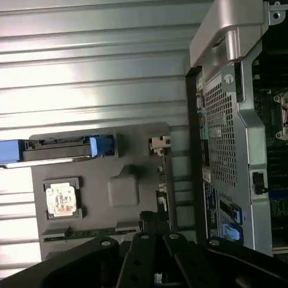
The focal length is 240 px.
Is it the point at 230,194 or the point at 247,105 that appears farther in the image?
the point at 230,194

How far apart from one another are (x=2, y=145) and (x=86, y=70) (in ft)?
0.654

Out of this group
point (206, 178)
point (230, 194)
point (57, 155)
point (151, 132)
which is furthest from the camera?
point (151, 132)

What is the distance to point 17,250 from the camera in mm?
366

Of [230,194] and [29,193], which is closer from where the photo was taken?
[230,194]

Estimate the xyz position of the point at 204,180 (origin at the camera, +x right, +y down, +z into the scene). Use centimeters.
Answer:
(8.9, 5.4, 35.1)

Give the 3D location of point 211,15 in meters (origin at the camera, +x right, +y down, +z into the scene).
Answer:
(0.066, -0.126, 0.231)

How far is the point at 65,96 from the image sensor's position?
1.202 ft

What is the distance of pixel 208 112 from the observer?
12.22 inches

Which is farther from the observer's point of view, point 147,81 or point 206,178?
point 147,81

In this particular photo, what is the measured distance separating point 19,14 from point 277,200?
493 millimetres

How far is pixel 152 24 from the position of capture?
36.9 centimetres

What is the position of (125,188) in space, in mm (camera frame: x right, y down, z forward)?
(-18, 43, 226)

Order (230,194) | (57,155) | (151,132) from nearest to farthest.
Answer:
(57,155) < (230,194) < (151,132)

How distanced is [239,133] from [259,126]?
0.76 inches

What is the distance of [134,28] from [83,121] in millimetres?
165

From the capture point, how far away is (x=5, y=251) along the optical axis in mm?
366

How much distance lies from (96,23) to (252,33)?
25.1 cm

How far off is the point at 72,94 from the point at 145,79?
0.115 m

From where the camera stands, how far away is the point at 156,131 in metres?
0.365

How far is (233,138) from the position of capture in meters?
0.233

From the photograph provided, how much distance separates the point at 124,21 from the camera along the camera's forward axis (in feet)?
1.210

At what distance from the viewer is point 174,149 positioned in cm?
37.2
